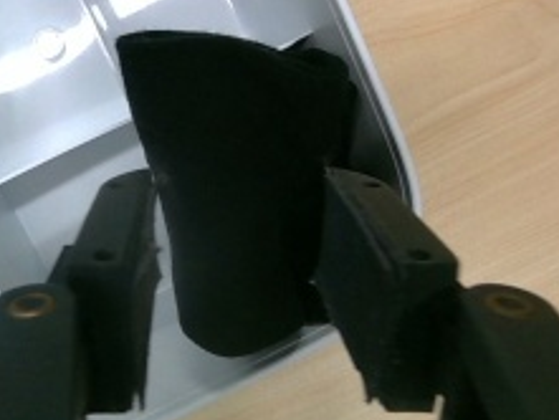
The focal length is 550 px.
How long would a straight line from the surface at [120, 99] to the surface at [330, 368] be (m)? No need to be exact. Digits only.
0.14
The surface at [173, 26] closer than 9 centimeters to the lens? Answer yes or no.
No
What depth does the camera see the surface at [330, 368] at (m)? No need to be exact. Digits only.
0.25
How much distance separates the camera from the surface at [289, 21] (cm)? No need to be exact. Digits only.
18
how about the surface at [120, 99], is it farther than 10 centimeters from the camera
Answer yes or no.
Yes
